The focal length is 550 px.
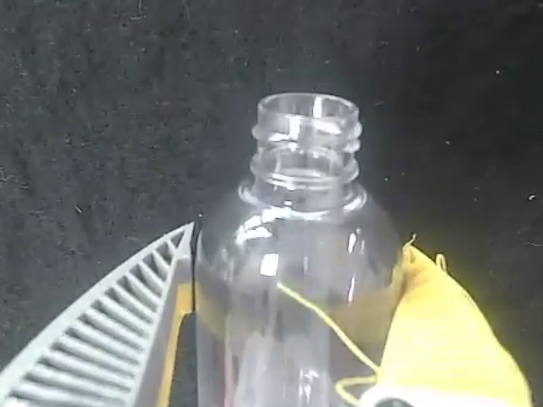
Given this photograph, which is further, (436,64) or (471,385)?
(436,64)

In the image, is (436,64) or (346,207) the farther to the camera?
(436,64)

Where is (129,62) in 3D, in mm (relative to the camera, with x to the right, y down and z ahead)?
(-46, -46, 175)

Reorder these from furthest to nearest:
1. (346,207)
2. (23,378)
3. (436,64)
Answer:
(436,64) > (346,207) > (23,378)

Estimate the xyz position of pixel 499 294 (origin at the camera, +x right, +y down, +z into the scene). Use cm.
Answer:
(7.0, 2.8, 17.2)

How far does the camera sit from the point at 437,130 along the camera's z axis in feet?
0.531

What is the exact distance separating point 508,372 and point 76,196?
0.150 meters

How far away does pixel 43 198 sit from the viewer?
195 millimetres

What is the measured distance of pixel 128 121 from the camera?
0.593 ft

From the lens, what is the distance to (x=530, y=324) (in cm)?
17.2

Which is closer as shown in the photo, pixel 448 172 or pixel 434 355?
pixel 434 355

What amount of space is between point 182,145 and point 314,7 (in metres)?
0.061

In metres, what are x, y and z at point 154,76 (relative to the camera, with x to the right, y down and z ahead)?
(-0.038, -0.041, 0.175)

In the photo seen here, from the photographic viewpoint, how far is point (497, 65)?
154 mm

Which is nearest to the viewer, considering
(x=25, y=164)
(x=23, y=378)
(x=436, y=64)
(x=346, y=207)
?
(x=23, y=378)

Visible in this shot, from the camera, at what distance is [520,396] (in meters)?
0.085

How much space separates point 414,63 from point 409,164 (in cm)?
3.0

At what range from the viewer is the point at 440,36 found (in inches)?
6.08

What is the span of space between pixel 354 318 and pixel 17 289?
15.2 cm

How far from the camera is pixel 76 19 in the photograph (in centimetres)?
17.5

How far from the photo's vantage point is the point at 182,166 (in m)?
0.181
